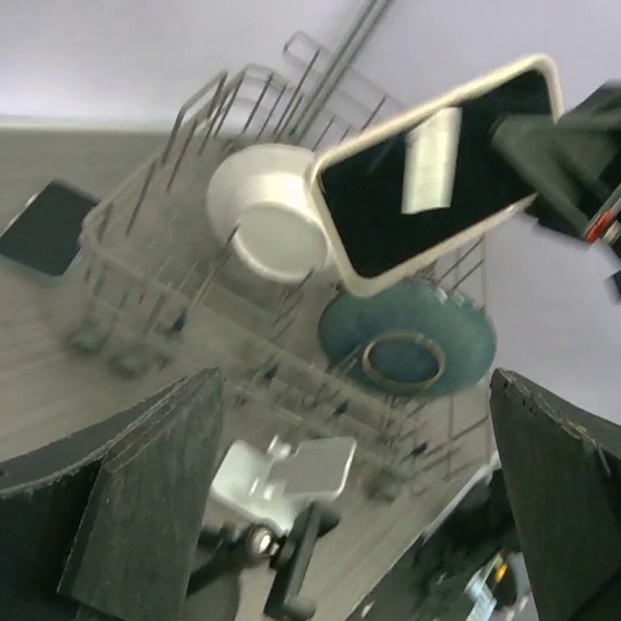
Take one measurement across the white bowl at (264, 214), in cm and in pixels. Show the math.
True size ≈ 16.9 cm
Edges: (252, 145), (279, 282)
Size in pixels = √((279 − 252)² + (282 − 145)²) = 140 px
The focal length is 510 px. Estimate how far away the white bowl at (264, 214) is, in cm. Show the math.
Distance = focal length × true size / size in pixels = 510 × 16.9 / 140 = 61.6 cm
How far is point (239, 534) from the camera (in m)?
0.340
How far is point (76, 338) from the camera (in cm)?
49.4
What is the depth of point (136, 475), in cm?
8.7
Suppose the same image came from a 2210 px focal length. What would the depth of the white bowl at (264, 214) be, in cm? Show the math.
Distance = focal length × true size / size in pixels = 2210 × 16.9 / 140 = 266.8 cm
